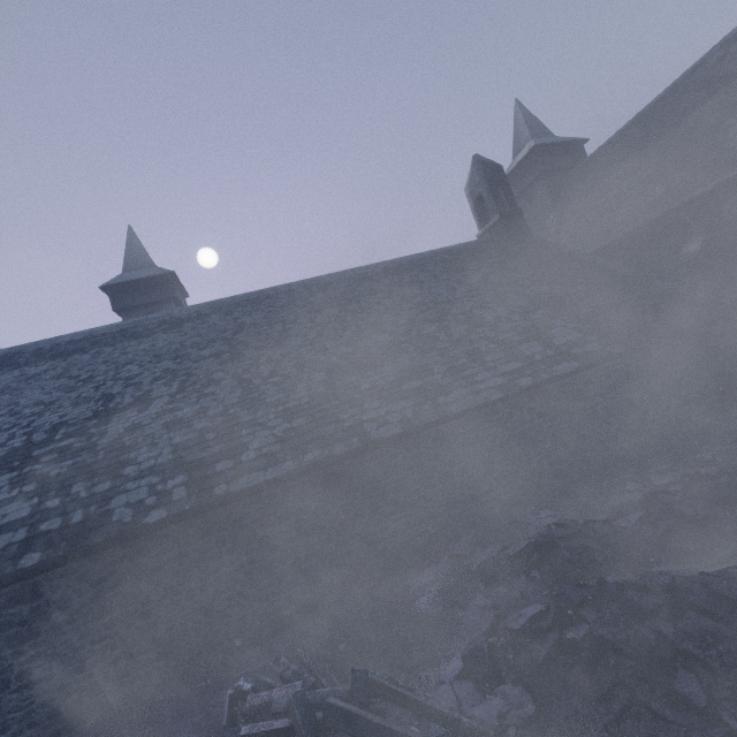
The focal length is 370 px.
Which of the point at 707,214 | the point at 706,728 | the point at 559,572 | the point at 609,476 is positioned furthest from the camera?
the point at 707,214

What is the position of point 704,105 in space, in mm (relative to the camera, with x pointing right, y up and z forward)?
(13885, 10884, 15242)

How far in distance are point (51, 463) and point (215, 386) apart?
3.75m

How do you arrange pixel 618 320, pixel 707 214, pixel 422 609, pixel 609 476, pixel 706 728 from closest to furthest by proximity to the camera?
pixel 706 728
pixel 422 609
pixel 609 476
pixel 618 320
pixel 707 214

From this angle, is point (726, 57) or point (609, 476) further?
point (726, 57)

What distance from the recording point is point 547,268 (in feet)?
46.5

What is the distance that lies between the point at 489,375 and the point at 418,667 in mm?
6328

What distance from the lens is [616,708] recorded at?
336cm

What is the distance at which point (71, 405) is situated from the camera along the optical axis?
977cm

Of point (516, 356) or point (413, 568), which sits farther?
point (516, 356)

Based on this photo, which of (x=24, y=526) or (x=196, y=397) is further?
(x=196, y=397)

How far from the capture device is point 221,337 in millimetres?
12000

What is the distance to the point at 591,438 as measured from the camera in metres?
9.45

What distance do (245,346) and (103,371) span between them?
4245mm

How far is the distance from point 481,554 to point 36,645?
799 centimetres

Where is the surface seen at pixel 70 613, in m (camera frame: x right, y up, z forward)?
(-5.20, -4.27, 6.43)

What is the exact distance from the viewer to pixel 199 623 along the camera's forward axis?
6859 mm

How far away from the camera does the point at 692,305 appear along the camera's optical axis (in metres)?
11.1

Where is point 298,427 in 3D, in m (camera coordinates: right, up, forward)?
(-1.60, -1.36, 8.44)

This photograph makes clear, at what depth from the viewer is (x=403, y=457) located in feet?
27.0

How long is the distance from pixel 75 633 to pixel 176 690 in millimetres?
2019

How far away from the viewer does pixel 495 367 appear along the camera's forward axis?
9.68 metres

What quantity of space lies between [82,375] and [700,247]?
21.9m
